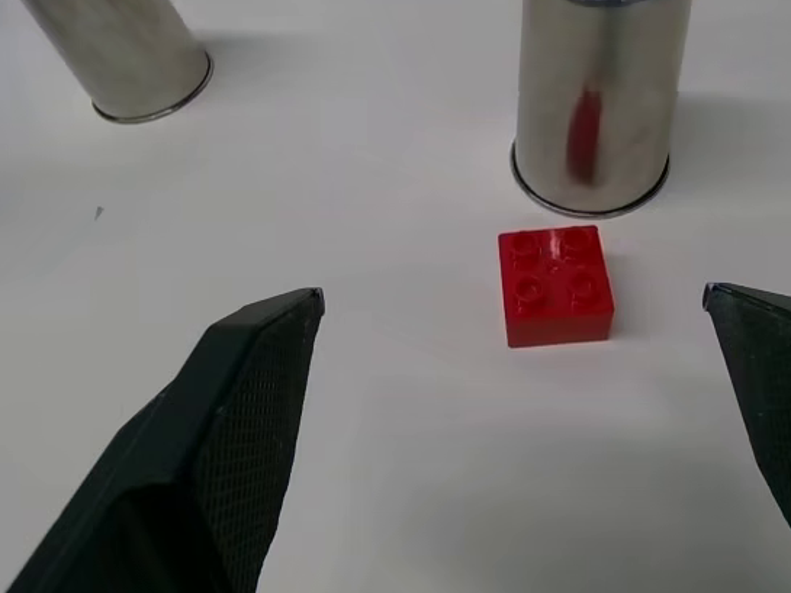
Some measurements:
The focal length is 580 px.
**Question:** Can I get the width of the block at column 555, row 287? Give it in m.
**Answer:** Best guess: 0.031 metres.

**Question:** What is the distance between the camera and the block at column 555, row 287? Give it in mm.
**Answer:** Its depth is about 170 millimetres.

